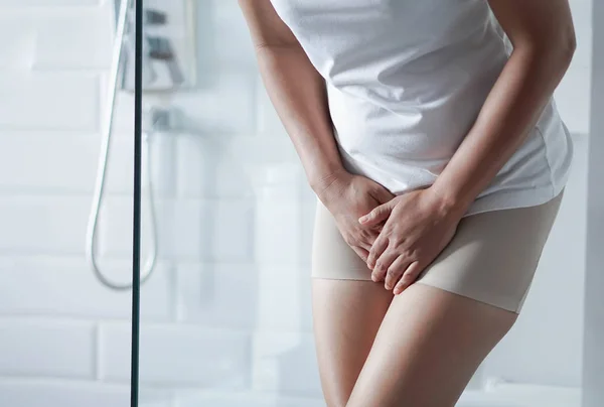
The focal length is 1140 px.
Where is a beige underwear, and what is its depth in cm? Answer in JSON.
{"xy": [464, 261], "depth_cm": 154.4}
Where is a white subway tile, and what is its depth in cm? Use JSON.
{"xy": [182, 228], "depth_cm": 201.5}
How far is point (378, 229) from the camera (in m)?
1.626
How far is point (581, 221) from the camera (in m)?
1.932
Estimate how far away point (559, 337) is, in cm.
194.5
